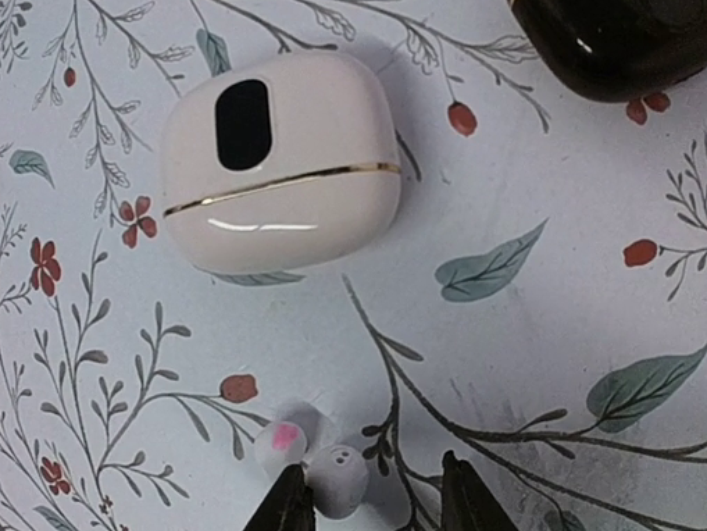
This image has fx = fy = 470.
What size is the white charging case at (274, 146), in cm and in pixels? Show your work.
True size: about 4.2 cm
Edges: (262, 64), (293, 267)
Apparent size = sqrt((293 - 262)^2 + (267 - 64)^2) = 205 px
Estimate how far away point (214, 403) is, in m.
0.114
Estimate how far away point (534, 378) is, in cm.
9.6
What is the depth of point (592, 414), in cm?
9.3
